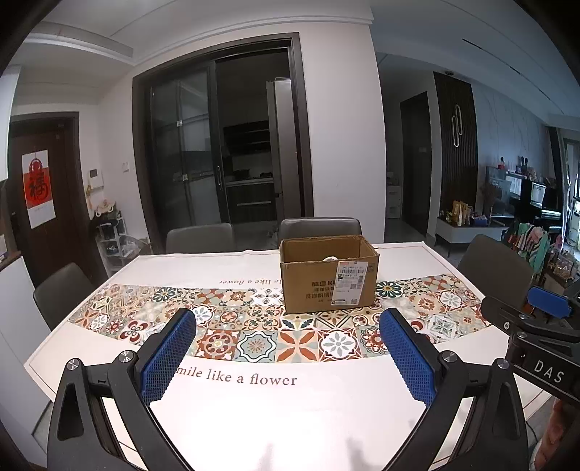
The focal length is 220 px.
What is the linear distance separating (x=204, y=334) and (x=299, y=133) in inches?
58.31

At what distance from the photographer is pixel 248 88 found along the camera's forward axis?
2862mm

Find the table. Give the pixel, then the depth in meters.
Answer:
[253, 417], 0.293 meters

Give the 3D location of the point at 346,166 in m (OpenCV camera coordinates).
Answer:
(0.440, -0.598, 1.550)

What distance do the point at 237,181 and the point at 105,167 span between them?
7.364 ft

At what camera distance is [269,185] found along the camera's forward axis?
352.0 centimetres

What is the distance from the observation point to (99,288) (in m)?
0.699

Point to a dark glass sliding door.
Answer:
[217, 145]

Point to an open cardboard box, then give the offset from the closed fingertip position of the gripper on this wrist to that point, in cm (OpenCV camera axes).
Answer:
(328, 276), offset (9.5, 3.6, 37.7)

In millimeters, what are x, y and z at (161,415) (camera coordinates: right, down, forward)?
(-234, 312, 273)

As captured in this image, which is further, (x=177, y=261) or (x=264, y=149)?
(x=264, y=149)

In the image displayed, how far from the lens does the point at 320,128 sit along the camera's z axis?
1457 mm

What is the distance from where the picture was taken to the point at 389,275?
2.225ft

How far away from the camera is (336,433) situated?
0.252 meters

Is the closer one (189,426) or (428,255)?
(189,426)

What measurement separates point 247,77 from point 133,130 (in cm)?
187.4

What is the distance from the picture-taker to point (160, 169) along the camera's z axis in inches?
68.36

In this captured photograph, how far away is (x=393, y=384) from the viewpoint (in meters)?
0.321

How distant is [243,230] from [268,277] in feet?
9.253

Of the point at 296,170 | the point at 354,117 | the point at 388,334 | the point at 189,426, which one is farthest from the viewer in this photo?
the point at 296,170
